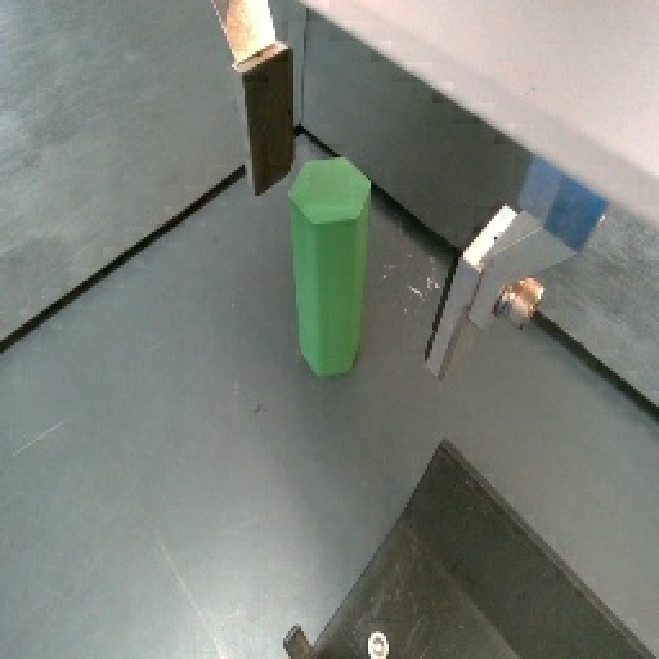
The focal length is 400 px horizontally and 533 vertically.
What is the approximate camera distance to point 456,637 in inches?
7.46

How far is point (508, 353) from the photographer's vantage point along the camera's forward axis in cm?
27.1

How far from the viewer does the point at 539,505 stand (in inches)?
8.82

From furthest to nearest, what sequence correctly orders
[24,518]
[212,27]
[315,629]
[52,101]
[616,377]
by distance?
1. [212,27]
2. [52,101]
3. [616,377]
4. [24,518]
5. [315,629]

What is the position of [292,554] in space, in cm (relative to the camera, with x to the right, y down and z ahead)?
(-1.6, 8.9, 21.5)

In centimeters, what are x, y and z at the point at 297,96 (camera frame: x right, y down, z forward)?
(-2.3, -17.1, 38.7)

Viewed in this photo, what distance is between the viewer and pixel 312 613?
0.661 feet

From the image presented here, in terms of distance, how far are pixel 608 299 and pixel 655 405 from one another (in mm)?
57

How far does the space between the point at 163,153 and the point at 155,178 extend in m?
0.017

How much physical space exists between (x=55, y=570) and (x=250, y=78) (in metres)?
0.217

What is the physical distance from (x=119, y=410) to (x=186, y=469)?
0.190ft

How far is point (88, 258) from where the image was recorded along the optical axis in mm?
299

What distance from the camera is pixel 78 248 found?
0.295 metres

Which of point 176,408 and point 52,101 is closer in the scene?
point 176,408

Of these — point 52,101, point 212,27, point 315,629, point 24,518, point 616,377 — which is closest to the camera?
point 315,629

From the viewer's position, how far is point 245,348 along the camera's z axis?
276 mm

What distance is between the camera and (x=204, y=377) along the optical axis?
0.876 feet

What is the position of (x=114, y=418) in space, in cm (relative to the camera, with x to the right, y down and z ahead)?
(-13.1, 4.1, 25.4)

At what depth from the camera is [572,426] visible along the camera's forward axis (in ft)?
0.807

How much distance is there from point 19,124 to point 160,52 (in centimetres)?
10.8

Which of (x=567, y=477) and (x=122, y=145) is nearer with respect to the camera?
(x=567, y=477)

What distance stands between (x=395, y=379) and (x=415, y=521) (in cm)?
7.3
